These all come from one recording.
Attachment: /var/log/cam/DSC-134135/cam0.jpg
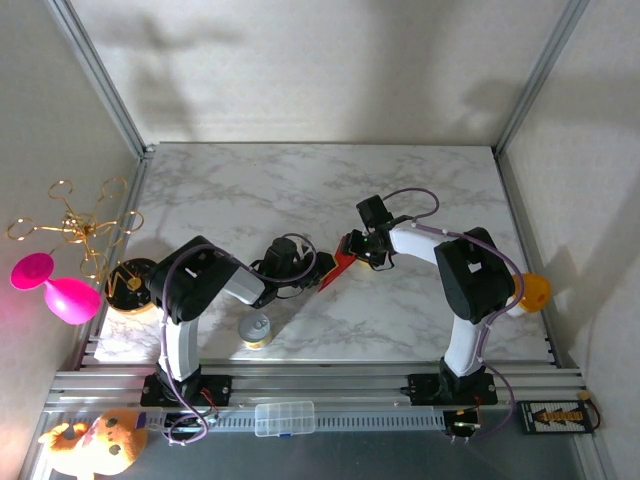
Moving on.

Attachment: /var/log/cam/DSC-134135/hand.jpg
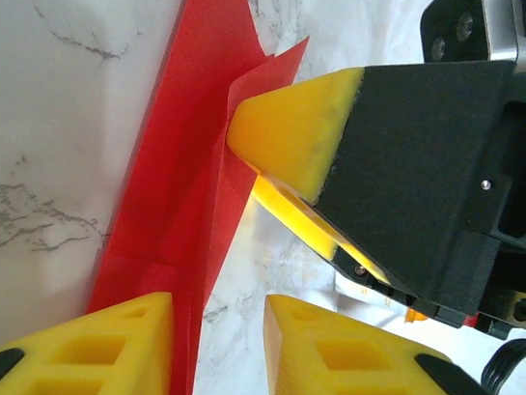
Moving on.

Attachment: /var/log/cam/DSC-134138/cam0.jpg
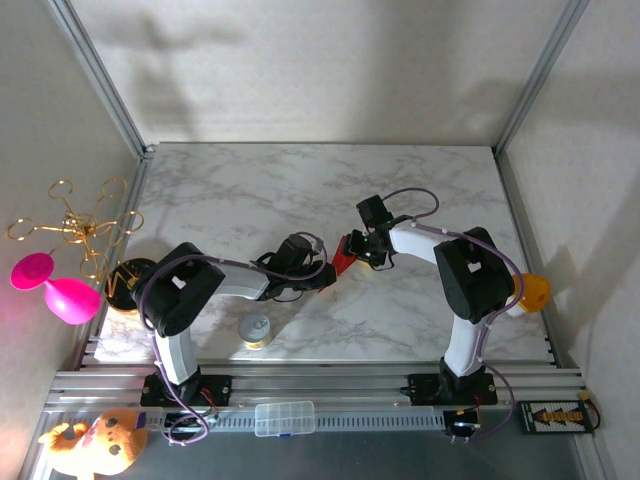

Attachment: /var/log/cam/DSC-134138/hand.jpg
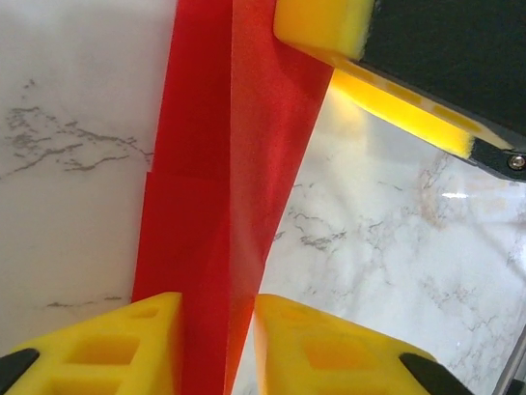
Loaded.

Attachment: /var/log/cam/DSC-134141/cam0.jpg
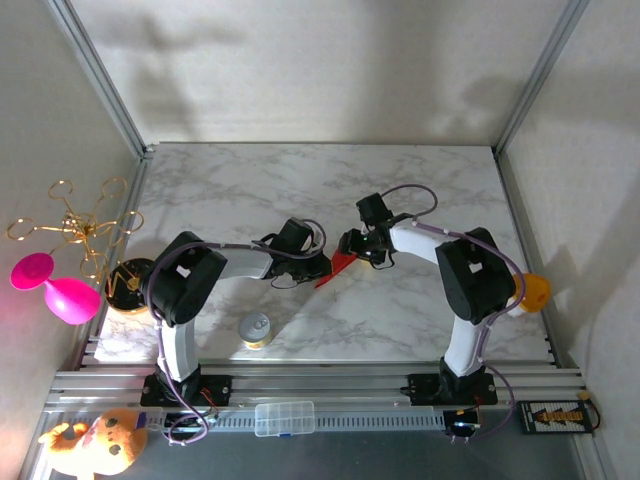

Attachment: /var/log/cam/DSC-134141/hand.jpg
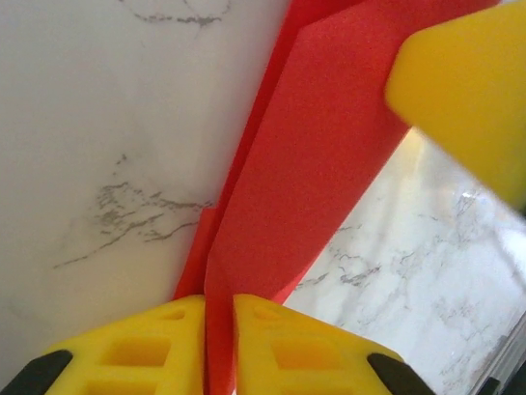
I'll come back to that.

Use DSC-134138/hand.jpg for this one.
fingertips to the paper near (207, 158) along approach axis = 0.8 in
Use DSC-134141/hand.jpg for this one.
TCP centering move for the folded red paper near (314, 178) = right by 0.9 in, up by 1.2 in
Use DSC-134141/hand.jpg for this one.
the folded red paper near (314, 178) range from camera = 3.6 in
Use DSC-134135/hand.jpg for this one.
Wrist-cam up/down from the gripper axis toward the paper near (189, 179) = up
